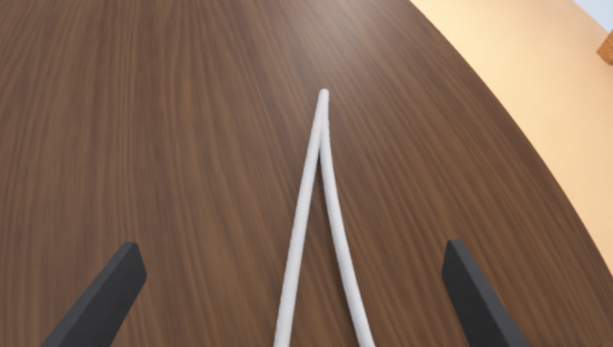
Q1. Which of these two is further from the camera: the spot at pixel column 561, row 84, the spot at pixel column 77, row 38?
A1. spot at pixel column 561, row 84

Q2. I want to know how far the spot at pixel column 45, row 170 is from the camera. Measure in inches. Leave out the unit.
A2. 6.3

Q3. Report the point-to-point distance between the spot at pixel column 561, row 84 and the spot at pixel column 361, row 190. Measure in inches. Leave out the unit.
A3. 84.0

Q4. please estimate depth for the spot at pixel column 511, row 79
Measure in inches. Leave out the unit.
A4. 60.9

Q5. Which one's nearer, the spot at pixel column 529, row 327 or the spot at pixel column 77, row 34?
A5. spot at pixel column 529, row 327

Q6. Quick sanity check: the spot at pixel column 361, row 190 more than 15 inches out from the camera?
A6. Nope.

